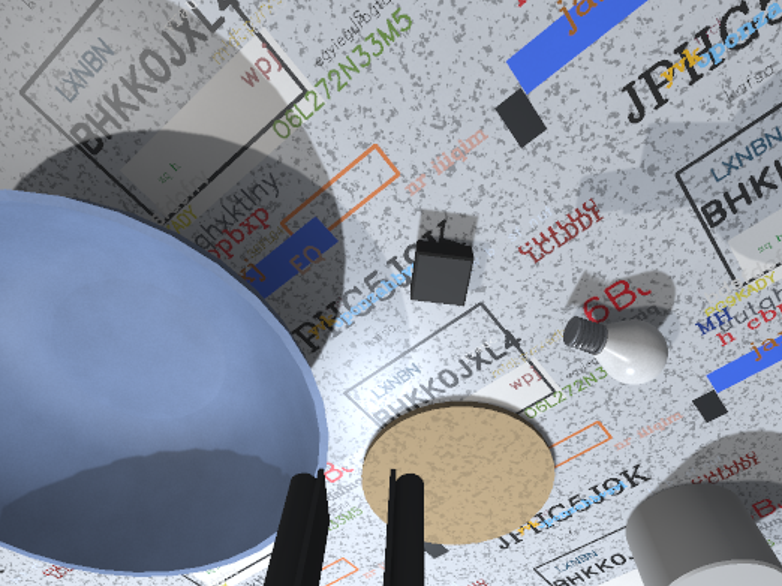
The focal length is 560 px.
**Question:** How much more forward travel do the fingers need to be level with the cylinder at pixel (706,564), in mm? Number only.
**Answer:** 82

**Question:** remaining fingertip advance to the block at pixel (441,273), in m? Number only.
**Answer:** 0.111

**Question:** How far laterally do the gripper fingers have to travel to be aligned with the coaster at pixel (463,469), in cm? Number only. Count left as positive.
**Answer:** -3.0

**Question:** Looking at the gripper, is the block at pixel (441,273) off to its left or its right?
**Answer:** right

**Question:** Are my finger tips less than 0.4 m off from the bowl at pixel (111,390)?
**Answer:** Yep.

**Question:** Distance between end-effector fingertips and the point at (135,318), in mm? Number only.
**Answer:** 158

